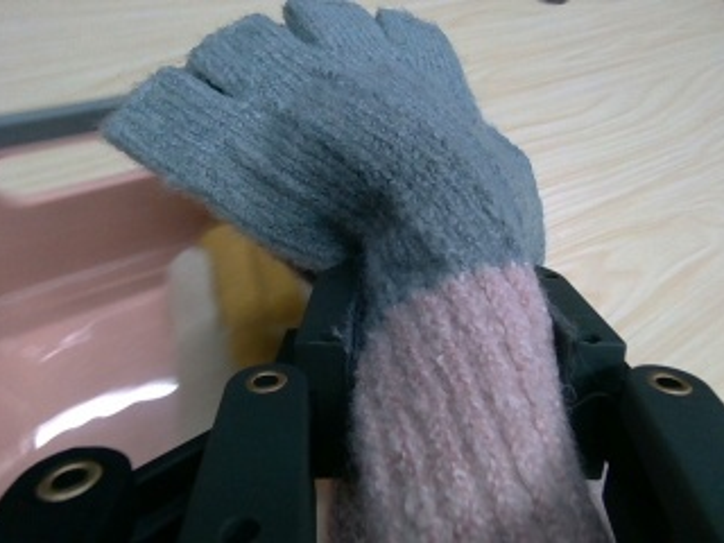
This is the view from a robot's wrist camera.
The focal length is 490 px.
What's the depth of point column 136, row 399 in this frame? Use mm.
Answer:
216 mm
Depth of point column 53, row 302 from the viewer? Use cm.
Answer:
22.5 cm
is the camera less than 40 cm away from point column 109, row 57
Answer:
yes
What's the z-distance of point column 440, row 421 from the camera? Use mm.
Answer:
70 mm
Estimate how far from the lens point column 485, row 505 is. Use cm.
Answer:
6.4 cm
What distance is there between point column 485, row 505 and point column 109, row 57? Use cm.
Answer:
34.4 cm
